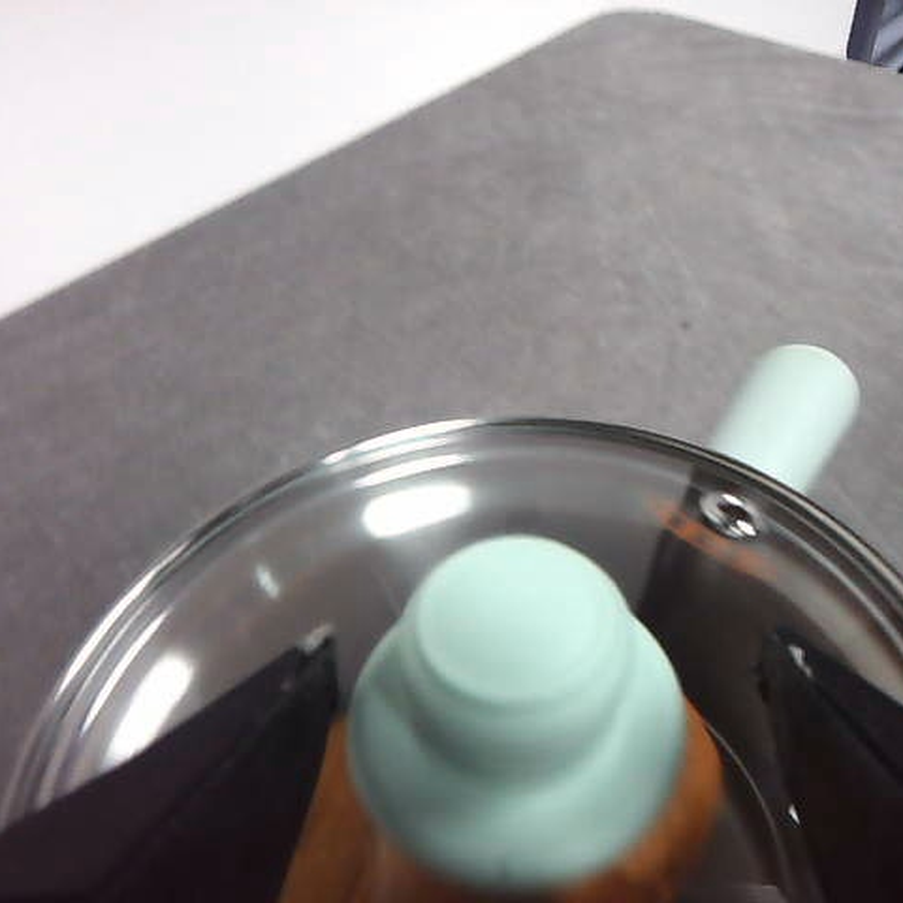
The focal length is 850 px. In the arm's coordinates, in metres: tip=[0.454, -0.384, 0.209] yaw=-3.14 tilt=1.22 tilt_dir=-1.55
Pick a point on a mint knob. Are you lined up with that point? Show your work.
Mint knob: at (512, 706)
Spot straight below the gripper: (557, 657)
Offset right in the picture: about -0.005 m
Offset up in the picture: about -0.015 m
Picture right, in the arm's axes = (cos(yaw), sin(yaw)) = (cos(-3.14), sin(-3.14)) = (-1.000, -0.002)
Picture up, in the arm's axes = (-sin(yaw), cos(yaw)) = (0.002, -1.000)
Move = offset right * picture right + offset up * picture up = -0.005 * (-1.000, -0.002) + (-0.015) * (0.002, -1.000) = (0.005, 0.015) m
Goal = tip + move = (0.454, -0.384) + (0.005, 0.015) = (0.459, -0.369) m
Length of the move = sqrt(0.005^2 + 0.015^2) = 0.016 m
Lined up (within 0.02 m)? 0.016 < 0.02, so yes
